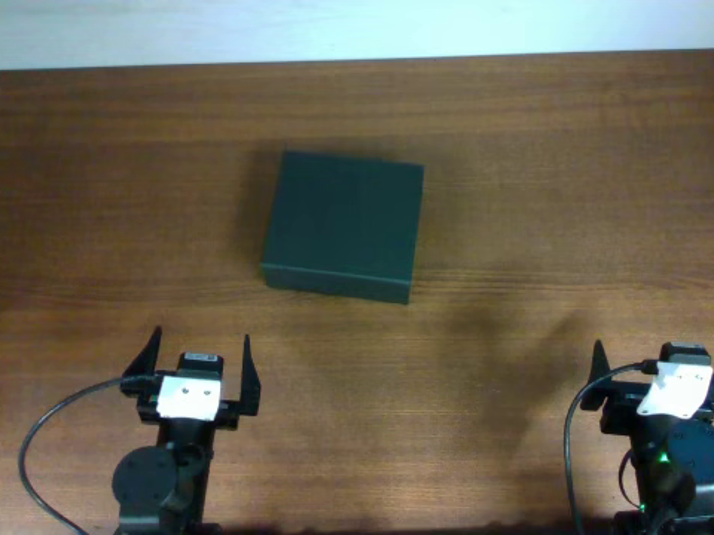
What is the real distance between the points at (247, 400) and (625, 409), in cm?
40.1
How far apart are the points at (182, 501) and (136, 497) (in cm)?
4.8
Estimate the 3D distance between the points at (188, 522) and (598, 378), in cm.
44.2
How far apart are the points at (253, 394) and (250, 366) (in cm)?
3.1
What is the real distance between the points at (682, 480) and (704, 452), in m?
0.03
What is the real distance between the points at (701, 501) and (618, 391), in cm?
14.8
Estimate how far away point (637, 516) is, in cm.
70.4
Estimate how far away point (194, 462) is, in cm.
67.6
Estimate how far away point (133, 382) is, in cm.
69.4
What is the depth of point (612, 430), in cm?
74.5
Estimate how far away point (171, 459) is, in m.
0.60
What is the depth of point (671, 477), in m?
0.61
